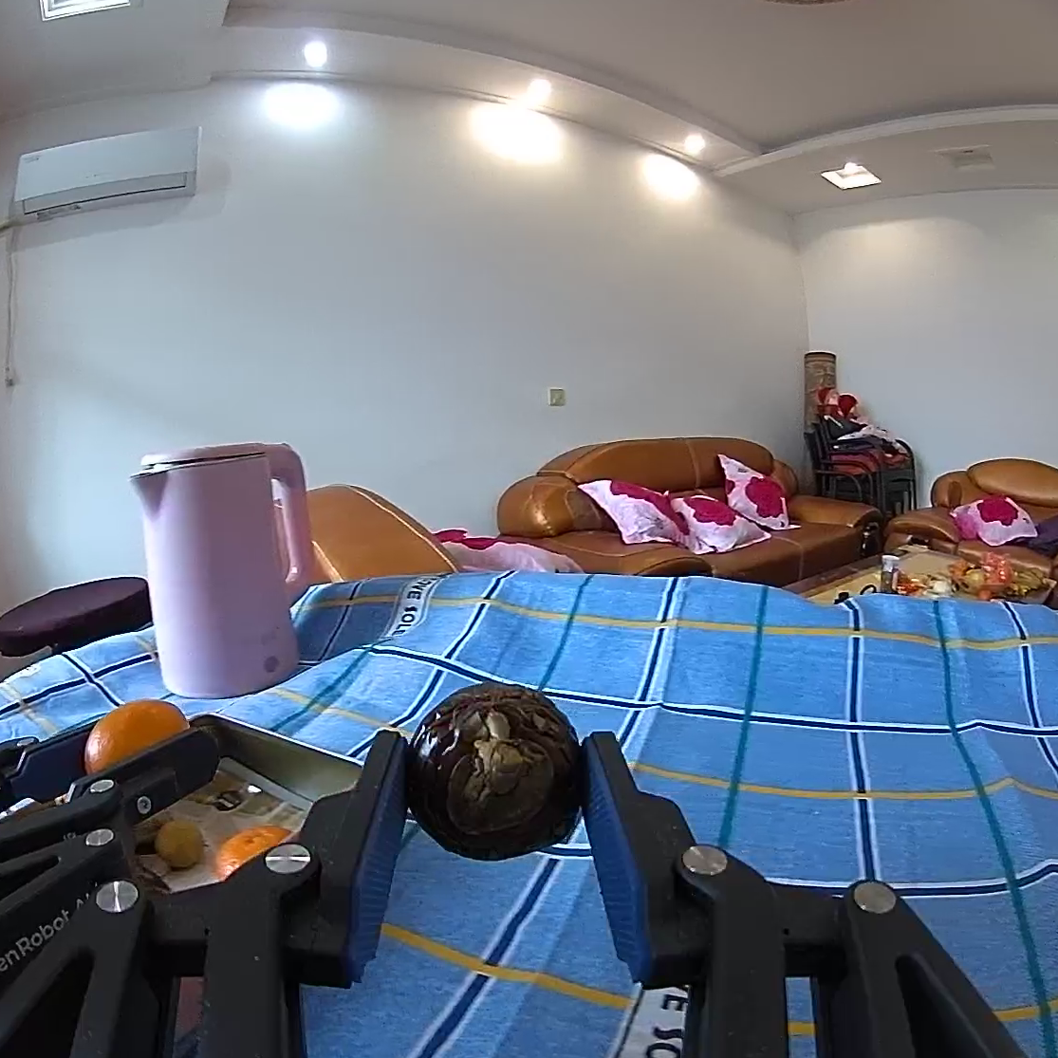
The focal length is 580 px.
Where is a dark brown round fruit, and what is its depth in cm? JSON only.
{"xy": [495, 784], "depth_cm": 10.3}
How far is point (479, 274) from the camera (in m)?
2.46
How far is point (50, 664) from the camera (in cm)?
45.7
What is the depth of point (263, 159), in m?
1.85
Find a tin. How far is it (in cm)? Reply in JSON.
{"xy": [285, 765], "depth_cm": 31.4}
